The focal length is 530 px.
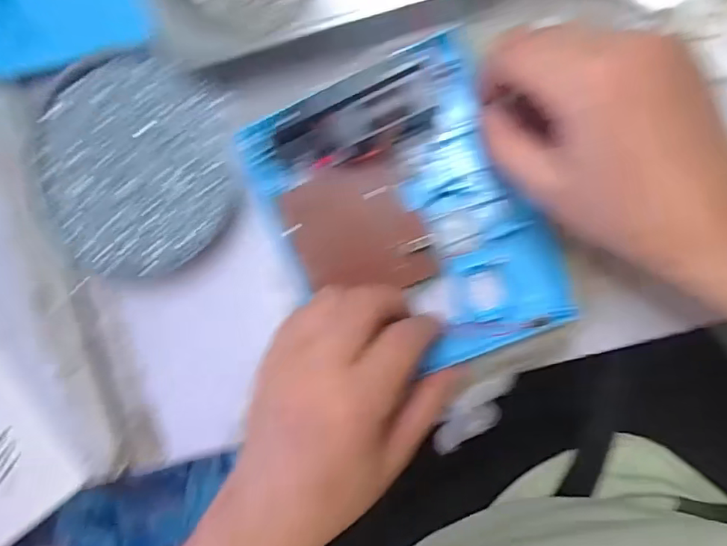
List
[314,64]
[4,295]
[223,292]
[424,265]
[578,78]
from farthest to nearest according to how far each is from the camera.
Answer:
[4,295], [223,292], [314,64], [424,265], [578,78]

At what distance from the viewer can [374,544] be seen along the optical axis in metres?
0.40

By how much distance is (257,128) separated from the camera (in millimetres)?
281

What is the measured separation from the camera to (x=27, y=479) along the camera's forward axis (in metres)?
0.37

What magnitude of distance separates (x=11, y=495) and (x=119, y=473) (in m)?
0.09

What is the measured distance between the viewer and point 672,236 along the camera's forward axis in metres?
0.20

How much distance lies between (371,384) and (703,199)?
15.0cm

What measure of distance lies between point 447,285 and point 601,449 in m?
0.16

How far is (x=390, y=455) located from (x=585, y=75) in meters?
0.18

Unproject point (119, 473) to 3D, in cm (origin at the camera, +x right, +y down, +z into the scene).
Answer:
(-16.4, 13.5, 35.3)

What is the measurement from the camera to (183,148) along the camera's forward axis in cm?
32.6

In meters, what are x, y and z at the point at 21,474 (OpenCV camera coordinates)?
(-0.242, 0.142, 0.372)

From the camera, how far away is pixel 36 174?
0.33 metres

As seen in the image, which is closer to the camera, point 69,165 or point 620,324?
point 620,324

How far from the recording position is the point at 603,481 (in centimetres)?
33.4

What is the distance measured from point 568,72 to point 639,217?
63 millimetres

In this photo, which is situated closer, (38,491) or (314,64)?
(314,64)

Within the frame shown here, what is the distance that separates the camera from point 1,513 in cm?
37.3

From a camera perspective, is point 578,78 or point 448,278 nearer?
point 578,78

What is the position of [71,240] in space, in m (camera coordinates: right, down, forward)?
(-0.182, -0.020, 0.328)

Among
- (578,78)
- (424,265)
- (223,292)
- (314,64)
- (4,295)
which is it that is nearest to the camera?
(578,78)

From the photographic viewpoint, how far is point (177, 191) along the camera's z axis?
328 millimetres
